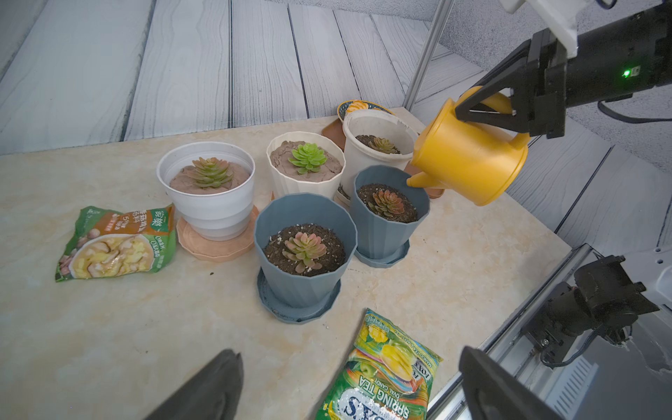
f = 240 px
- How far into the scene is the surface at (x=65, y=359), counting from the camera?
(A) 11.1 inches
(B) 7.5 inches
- (A) 11.1 inches
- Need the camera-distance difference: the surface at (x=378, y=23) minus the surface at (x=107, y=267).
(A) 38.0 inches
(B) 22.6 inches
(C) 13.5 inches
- (C) 13.5 inches
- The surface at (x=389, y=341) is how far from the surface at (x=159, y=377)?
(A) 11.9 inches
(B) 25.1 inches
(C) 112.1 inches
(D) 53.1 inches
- (A) 11.9 inches
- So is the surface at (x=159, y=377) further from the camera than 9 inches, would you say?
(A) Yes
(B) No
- (A) Yes
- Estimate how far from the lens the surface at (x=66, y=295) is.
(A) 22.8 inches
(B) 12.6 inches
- (B) 12.6 inches
